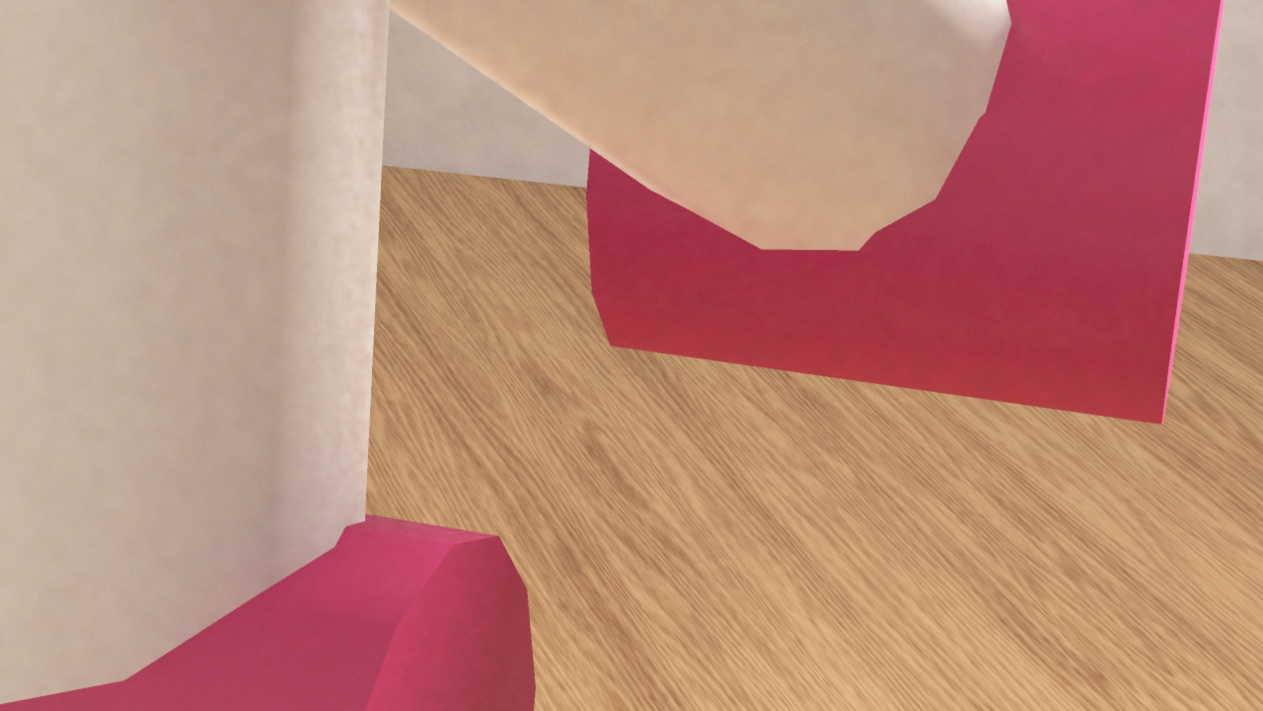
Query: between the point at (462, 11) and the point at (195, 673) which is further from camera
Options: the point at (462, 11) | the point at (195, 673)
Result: the point at (462, 11)
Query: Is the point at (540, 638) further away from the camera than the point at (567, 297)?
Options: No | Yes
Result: No
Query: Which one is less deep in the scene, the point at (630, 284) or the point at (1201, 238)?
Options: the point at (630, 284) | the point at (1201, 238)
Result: the point at (630, 284)
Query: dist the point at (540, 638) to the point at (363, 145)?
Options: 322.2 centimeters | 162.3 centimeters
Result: 162.3 centimeters
